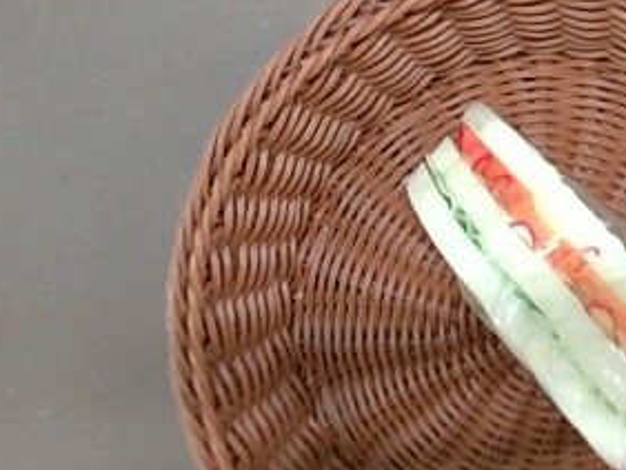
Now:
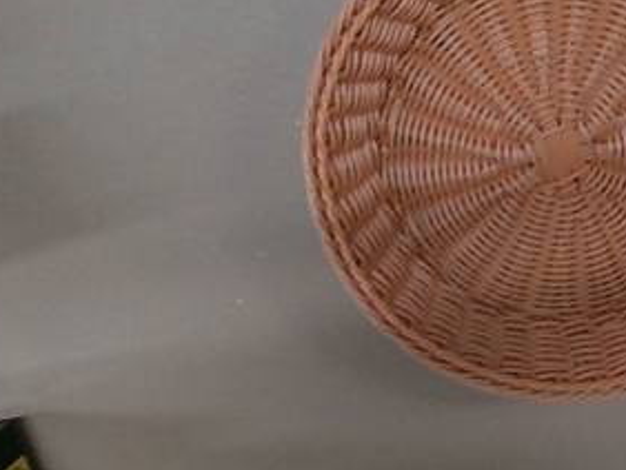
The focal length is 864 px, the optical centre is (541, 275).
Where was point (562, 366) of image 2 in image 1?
out of view
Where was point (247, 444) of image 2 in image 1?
out of view
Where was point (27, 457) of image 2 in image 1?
out of view
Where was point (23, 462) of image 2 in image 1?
out of view
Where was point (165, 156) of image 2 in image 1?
out of view
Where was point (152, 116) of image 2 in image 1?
out of view
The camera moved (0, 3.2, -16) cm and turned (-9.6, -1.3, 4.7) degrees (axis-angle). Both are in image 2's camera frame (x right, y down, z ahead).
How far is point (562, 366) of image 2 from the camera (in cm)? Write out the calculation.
Match in image 1: out of view, so can't triangulate
Depth ~ 53.7 cm
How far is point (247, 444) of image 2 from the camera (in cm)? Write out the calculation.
Match in image 1: out of view, so can't triangulate
Depth ~ 59.1 cm
